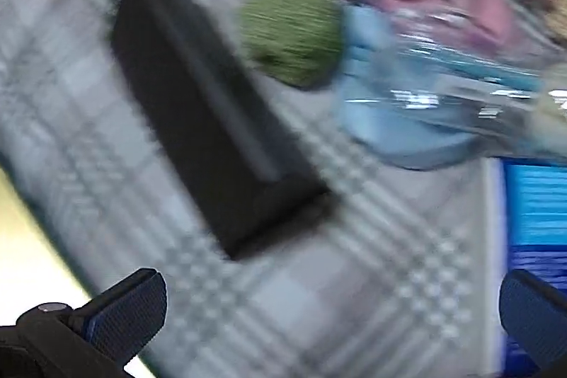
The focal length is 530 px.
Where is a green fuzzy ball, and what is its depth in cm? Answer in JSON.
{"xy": [291, 30], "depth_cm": 27.2}
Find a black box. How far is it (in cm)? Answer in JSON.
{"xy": [210, 108], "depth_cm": 23.2}
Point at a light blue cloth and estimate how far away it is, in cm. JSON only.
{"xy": [388, 114], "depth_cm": 26.4}
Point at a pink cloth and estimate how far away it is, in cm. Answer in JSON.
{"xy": [444, 1], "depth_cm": 26.3}
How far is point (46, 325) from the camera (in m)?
0.084
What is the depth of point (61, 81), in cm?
30.3
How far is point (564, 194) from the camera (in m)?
0.210
